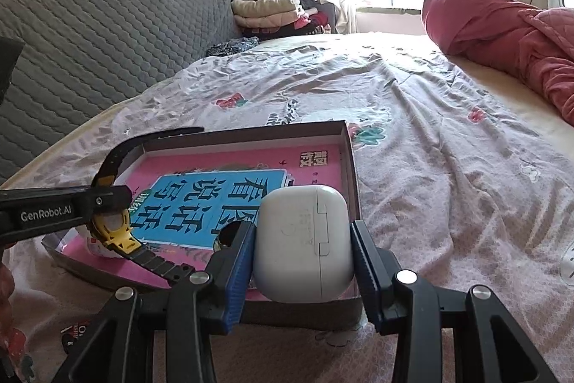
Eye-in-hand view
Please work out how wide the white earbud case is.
I'd put it at 4.0 centimeters.

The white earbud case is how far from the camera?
Looks like 10.3 centimeters.

